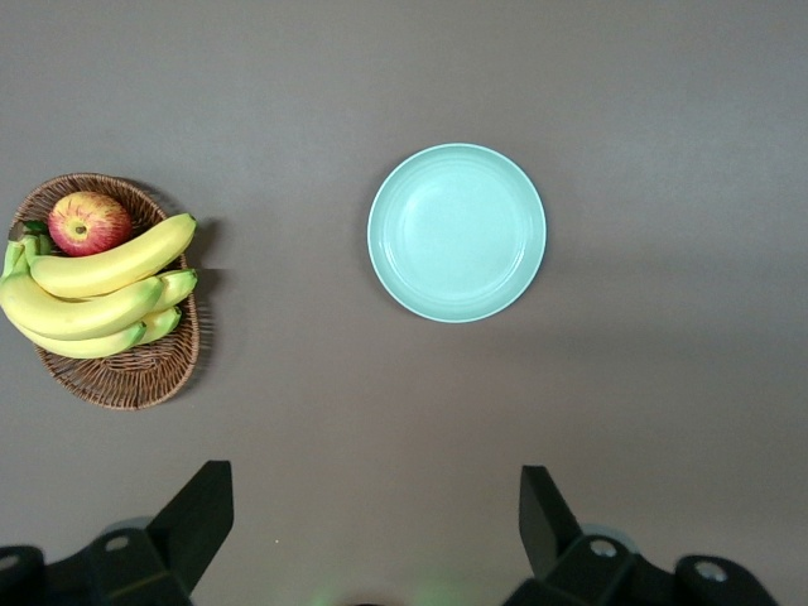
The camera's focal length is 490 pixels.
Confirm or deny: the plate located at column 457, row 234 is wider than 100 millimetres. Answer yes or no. Yes.
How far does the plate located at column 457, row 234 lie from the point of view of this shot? 56.6 centimetres.
